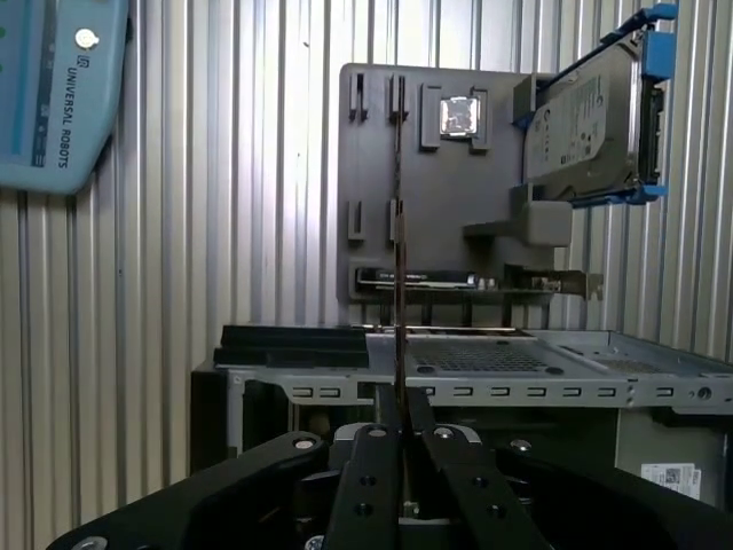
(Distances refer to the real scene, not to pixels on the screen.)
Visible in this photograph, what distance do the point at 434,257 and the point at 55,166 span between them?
1.064 feet

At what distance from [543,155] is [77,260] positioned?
0.416 metres

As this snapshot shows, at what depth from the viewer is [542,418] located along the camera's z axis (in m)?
0.282

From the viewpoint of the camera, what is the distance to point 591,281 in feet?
1.015

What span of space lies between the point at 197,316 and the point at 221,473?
0.334 metres

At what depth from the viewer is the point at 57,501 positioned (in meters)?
0.407

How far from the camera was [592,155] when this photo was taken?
315mm

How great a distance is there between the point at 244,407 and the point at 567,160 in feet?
0.955

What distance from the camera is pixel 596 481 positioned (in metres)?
0.097

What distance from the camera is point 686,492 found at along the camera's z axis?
29.4cm

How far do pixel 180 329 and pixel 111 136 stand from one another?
0.178 metres

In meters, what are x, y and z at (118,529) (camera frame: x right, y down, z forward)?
(-0.043, 0.043, 0.077)

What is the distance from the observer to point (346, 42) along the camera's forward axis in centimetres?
40.5

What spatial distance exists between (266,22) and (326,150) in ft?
0.407

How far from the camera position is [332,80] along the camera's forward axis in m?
0.405

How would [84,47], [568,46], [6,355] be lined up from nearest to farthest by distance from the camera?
[84,47] < [6,355] < [568,46]

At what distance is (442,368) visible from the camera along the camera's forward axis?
10.98 inches

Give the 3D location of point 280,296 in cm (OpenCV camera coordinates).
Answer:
(-8.0, 1.4, 41.3)

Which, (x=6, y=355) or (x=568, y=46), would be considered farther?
(x=568, y=46)

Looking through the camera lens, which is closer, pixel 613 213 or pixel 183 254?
pixel 183 254

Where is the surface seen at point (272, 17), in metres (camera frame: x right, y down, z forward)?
(-0.085, -0.233, 0.398)

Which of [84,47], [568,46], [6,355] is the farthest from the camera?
[568,46]

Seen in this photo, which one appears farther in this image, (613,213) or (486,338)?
(613,213)
